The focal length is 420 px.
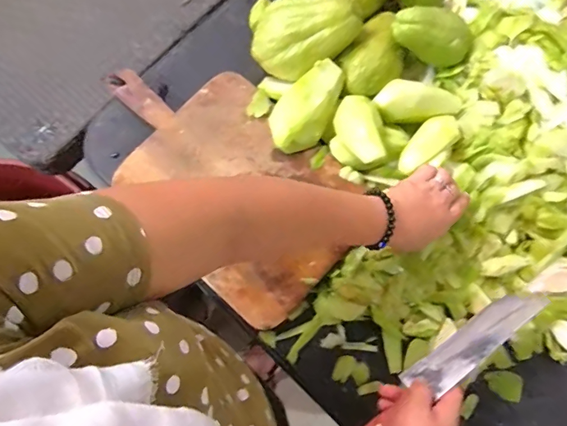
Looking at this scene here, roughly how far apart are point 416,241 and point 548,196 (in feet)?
0.670

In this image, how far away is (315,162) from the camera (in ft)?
1.857

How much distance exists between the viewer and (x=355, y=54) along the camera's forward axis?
0.551 metres

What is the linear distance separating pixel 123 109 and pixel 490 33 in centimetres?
51.7

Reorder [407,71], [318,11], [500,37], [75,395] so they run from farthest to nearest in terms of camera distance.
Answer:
[407,71]
[500,37]
[318,11]
[75,395]

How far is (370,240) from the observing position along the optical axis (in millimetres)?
444

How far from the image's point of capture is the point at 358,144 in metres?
0.520

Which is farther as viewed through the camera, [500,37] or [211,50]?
[211,50]

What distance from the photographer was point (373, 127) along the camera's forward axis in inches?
20.81

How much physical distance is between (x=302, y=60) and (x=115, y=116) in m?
0.272

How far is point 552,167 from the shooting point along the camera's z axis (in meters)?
0.534

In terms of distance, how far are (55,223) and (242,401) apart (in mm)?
228

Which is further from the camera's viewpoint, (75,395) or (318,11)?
(318,11)

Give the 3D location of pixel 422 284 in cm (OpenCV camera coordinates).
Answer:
(18.3, 9.4, 55.4)

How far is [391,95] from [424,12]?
108 mm

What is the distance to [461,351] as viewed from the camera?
479 mm

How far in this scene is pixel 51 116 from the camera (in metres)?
0.619

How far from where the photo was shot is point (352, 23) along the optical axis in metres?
0.527

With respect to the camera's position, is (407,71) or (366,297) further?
(407,71)

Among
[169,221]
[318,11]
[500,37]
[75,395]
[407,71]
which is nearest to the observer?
[75,395]

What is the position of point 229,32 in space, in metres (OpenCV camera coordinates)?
(-0.083, -0.275, 0.642)

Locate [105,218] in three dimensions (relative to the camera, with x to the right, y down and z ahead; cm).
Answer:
(-10.6, 0.3, 24.9)

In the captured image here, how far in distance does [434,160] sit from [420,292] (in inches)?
6.84
